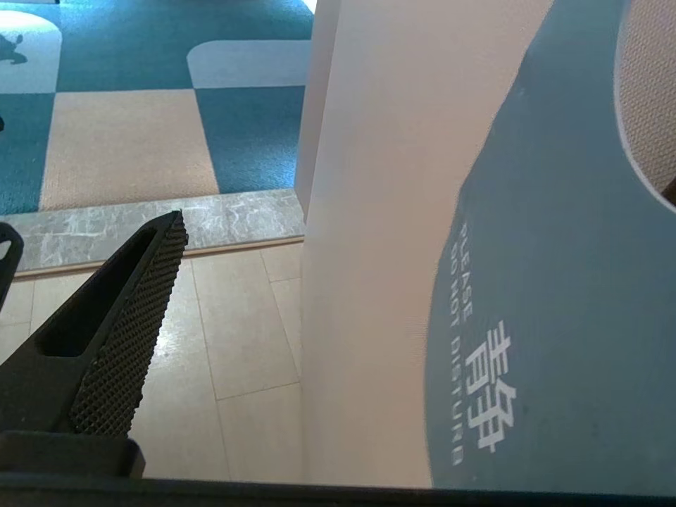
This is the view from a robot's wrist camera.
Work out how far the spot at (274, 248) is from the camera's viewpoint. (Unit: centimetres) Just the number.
136.5

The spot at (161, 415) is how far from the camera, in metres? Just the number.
0.982

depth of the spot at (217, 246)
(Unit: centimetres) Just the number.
132.0

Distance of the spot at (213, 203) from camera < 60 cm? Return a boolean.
False

